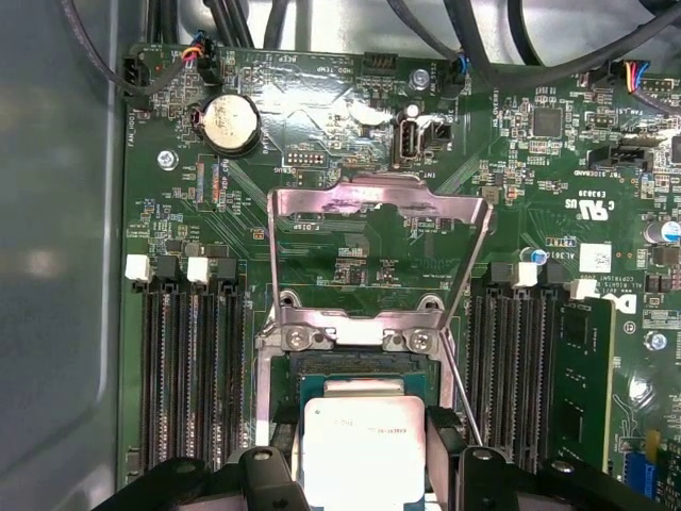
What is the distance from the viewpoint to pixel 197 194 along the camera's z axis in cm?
16.1

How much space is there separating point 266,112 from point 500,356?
0.431 ft

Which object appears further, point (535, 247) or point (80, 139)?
point (535, 247)

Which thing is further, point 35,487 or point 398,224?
point 398,224

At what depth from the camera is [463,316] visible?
0.166 metres

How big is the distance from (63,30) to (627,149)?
0.195 meters

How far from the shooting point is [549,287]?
15.6 centimetres

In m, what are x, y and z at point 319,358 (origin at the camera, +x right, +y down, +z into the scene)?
(-0.007, 0.036, 0.156)

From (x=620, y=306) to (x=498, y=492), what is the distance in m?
0.117

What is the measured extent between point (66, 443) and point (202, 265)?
70 mm

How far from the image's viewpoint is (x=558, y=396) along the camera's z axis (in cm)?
16.0

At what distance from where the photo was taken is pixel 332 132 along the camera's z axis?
0.163 meters

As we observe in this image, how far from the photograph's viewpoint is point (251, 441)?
162 millimetres

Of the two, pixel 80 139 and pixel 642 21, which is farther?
pixel 642 21

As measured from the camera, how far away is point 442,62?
164 mm

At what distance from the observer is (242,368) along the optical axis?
0.530ft

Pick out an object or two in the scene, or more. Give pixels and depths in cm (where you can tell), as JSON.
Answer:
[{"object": "load plate", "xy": [378, 202]}, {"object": "CPU socket", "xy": [346, 367], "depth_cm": 15.5}]

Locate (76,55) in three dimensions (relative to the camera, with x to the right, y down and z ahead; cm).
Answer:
(-8.2, -6.4, 13.0)
